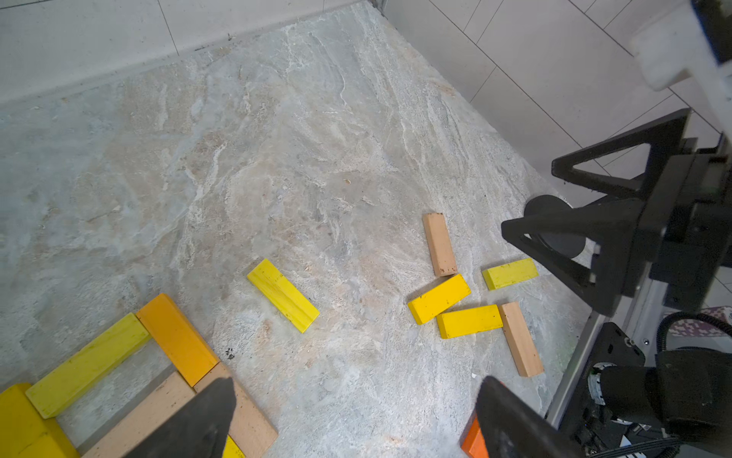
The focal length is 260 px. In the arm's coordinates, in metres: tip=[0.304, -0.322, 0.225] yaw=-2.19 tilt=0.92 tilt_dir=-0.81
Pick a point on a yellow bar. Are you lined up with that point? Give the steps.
Yellow bar: pixel (451, 291)
Where the gripper would land if it went straight down: (308, 372)
Gap right in the picture ≈ 0.184 m
Gap up in the picture ≈ 0.092 m
Picture right, in the arm's axes = (cos(yaw), sin(yaw)) = (cos(-2.19), sin(-2.19)) = (-0.580, -0.814)
Picture up, in the arm's axes = (-sin(yaw), cos(yaw)) = (0.814, -0.580)
Move = gap right × picture right + gap up × picture up = 0.184 × (-0.580, -0.814) + 0.092 × (0.814, -0.580) = (-0.032, -0.203) m
Target = tip + move = (0.304, -0.322) + (-0.032, -0.203) = (0.272, -0.525) m
Length of the move = √((-0.032)² + (-0.203)²) = 0.206 m
Lined up (within 0.02 m)? 0.206 ≥ 0.02, so no
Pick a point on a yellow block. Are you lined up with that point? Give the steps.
Yellow block: pixel (275, 287)
Where the gripper would land if it went straight down: (308, 372)
Gap right in the picture ≈ -0.044 m
Gap up in the picture ≈ 0.081 m
Picture right, in the arm's axes = (cos(yaw), sin(yaw)) = (cos(-2.19), sin(-2.19)) = (-0.580, -0.814)
Picture up, in the arm's axes = (-sin(yaw), cos(yaw)) = (0.814, -0.580)
Move = gap right × picture right + gap up × picture up = -0.044 × (-0.580, -0.814) + 0.081 × (0.814, -0.580) = (0.091, -0.011) m
Target = tip + move = (0.304, -0.322) + (0.091, -0.011) = (0.395, -0.333) m
Length of the move = √(0.091² + (-0.011)²) = 0.092 m
Lined up (within 0.02 m)? 0.092 ≥ 0.02, so no
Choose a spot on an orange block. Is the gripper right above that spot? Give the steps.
Orange block: pixel (161, 317)
Where the gripper would land if it went straight down: (308, 372)
Gap right in the picture ≈ -0.149 m
Gap up in the picture ≈ 0.047 m
Picture right, in the arm's axes = (cos(yaw), sin(yaw)) = (cos(-2.19), sin(-2.19)) = (-0.580, -0.814)
Picture up, in the arm's axes = (-sin(yaw), cos(yaw)) = (0.814, -0.580)
Move = gap right × picture right + gap up × picture up = -0.149 × (-0.580, -0.814) + 0.047 × (0.814, -0.580) = (0.125, 0.094) m
Target = tip + move = (0.304, -0.322) + (0.125, 0.094) = (0.429, -0.228) m
Length of the move = √(0.125² + 0.094²) = 0.156 m
Lined up (within 0.02 m)? 0.156 ≥ 0.02, so no
